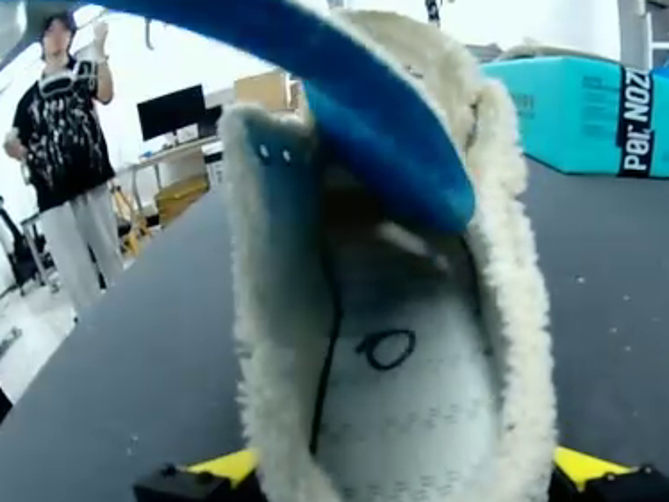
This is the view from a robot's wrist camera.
- Answer this for the image: the spot at pixel 214,206 closer to the camera than the spot at pixel 213,120? Format: JSON
- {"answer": true}
- In this image, which is closer: the spot at pixel 648,479 or the spot at pixel 639,90? Format: JSON
- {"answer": "spot at pixel 648,479"}
- Which is nearest the camera out of the spot at pixel 118,138 and the spot at pixel 113,443? Format: JSON
- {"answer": "spot at pixel 113,443"}
- The spot at pixel 227,404 — depth, in centimetres? Format: JSON
- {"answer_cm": 14.2}
- Length of the straight line joining the spot at pixel 639,90 and the spot at pixel 213,120, in centimetres? Format: JSON
- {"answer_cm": 328.5}
